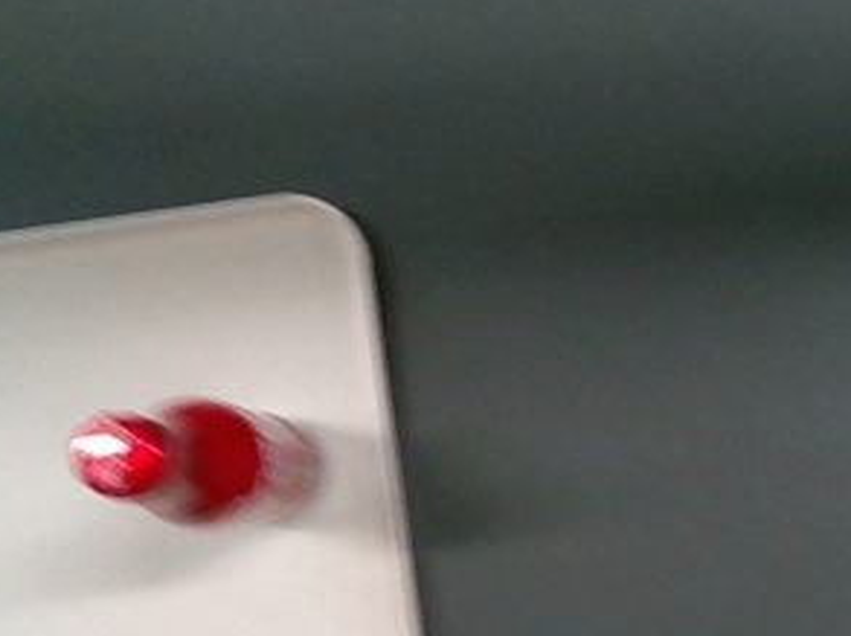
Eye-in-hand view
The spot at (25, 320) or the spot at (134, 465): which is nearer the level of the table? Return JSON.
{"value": "spot at (25, 320)"}
